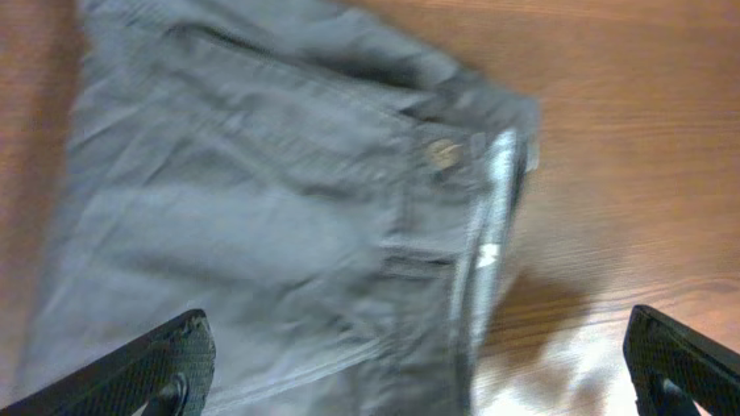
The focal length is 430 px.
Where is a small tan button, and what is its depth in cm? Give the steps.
Pixel: (443, 150)
Endpoints: (427, 154), (460, 154)
Span in pixels = 460 − 427 = 33 px
True span ≈ 2.1 cm
Distance from the camera = focal length × true span / span in pixels = 430 × 2.1 / 33 = 27.4 cm
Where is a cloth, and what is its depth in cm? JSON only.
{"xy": [299, 158], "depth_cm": 24.4}
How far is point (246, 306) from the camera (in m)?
0.246
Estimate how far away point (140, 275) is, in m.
0.223
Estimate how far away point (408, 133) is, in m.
0.258
